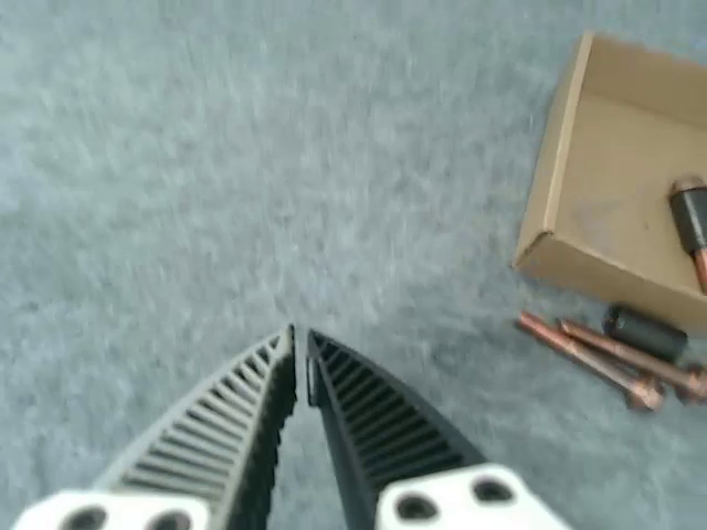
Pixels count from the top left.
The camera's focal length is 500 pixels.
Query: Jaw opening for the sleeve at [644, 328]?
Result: 17 millimeters
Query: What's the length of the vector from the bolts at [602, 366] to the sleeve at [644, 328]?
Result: 26 millimeters
